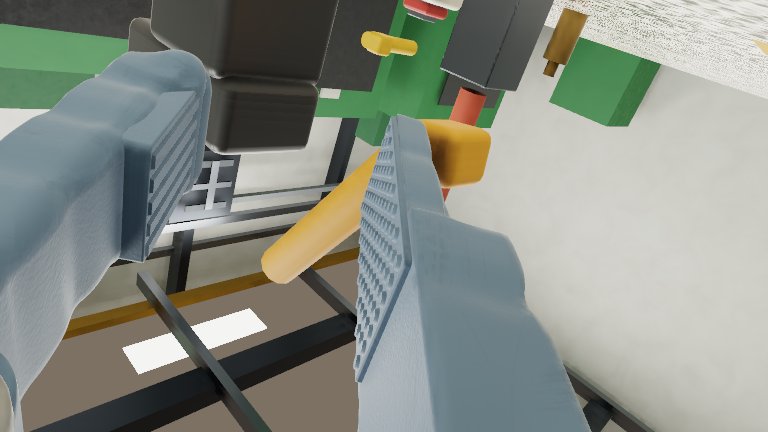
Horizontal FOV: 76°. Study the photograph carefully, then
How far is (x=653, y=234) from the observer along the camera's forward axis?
17.956ft

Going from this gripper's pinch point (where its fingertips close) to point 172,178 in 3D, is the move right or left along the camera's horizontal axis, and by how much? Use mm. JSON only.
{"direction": "left", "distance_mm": 43}

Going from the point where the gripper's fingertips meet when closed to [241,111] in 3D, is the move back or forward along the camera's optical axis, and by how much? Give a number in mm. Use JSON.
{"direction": "forward", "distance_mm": 35}

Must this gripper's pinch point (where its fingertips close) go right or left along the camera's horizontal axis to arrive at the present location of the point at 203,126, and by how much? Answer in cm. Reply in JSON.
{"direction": "left", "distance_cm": 4.2}

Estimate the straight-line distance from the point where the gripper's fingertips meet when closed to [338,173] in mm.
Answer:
6888

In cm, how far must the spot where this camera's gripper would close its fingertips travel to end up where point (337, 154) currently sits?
688.0

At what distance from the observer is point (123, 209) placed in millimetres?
94

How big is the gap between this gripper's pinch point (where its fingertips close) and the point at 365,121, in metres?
4.83

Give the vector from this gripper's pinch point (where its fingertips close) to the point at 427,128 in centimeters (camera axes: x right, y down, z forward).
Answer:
(1.6, -1.0, 0.0)

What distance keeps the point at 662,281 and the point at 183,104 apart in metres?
6.26

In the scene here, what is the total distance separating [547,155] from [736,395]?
3261mm

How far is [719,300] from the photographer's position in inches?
202.23

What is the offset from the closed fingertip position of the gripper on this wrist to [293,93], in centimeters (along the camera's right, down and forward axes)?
(-3.2, -3.2, 4.8)

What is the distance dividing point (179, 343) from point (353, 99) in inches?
121.73

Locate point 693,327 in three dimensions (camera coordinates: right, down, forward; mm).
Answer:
(3348, 1206, 5330)

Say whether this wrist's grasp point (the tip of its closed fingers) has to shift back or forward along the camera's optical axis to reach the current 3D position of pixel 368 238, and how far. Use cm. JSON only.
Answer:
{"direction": "back", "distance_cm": 2.2}

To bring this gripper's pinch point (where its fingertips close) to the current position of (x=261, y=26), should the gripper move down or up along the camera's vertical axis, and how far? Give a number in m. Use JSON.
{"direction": "up", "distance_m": 0.051}

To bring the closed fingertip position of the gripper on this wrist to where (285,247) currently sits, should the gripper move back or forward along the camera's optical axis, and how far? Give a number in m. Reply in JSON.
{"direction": "forward", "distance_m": 0.040}

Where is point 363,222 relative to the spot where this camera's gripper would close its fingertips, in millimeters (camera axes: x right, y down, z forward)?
(-2, 18, -11)

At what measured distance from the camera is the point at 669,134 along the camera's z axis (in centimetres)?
524.2
